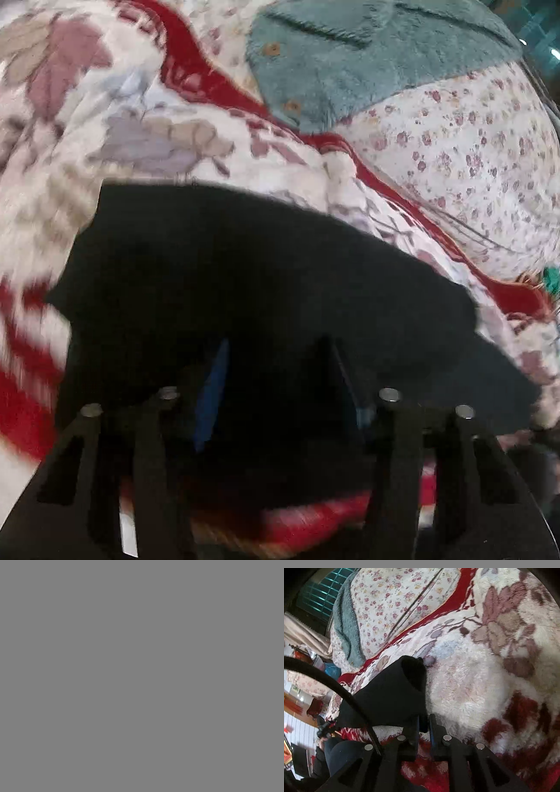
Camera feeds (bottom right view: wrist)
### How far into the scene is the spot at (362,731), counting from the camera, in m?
0.212 meters.

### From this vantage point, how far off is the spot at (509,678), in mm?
78 millimeters.

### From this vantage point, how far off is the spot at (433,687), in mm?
136 millimeters.

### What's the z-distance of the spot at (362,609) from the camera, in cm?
40.6 centimeters.

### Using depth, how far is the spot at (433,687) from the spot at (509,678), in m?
0.093 meters.

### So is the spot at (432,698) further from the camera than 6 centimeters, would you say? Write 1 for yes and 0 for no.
1

